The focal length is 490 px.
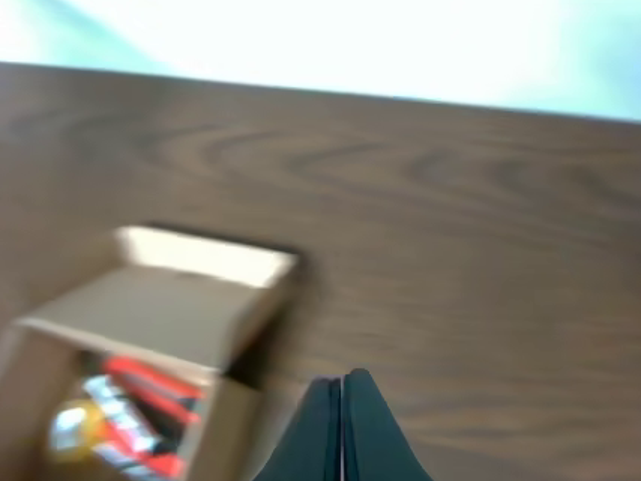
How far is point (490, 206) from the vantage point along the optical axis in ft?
1.58

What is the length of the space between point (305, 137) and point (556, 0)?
28.4 cm

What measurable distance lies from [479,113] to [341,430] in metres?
0.51

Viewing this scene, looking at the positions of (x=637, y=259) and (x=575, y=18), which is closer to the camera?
(x=575, y=18)

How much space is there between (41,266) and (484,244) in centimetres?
48.7

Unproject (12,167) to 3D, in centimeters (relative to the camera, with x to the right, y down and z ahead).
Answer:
(-39.5, -9.4, 63.7)

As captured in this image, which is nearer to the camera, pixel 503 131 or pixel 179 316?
pixel 179 316

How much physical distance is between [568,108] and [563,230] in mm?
140

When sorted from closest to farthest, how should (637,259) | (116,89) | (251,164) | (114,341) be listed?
1. (114,341)
2. (637,259)
3. (251,164)
4. (116,89)

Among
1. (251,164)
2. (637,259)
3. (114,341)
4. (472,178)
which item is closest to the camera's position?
(114,341)

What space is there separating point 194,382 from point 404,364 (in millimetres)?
196

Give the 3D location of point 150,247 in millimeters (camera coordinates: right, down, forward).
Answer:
(-178, 7, 522)

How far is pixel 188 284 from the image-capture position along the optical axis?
19.49 inches

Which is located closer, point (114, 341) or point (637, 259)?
point (114, 341)

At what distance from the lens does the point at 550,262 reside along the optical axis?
447 mm

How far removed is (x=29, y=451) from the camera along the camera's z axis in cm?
44.5

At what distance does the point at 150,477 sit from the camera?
1.432 feet

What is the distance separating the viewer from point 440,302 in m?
0.45

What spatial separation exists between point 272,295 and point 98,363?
0.626 feet

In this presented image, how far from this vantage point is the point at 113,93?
0.65 meters

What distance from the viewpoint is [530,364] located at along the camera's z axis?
16.38 inches

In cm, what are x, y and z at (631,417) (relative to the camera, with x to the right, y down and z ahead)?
(25.3, 14.3, 38.4)

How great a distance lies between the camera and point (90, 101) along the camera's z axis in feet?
2.15
